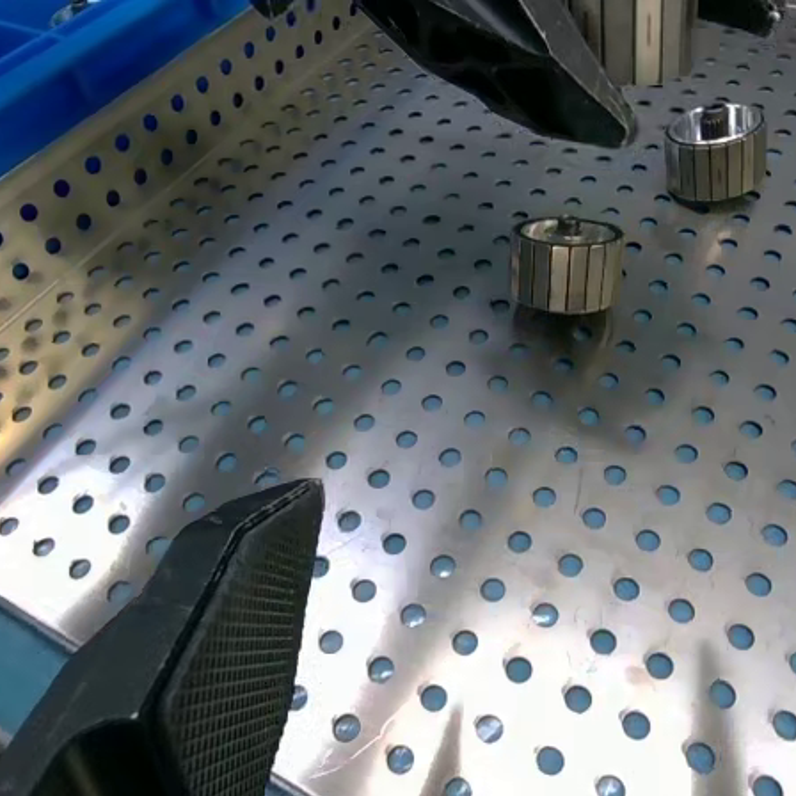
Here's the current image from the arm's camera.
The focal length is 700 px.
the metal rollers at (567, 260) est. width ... 3.5 centimeters
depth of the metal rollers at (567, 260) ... 21.1 centimeters
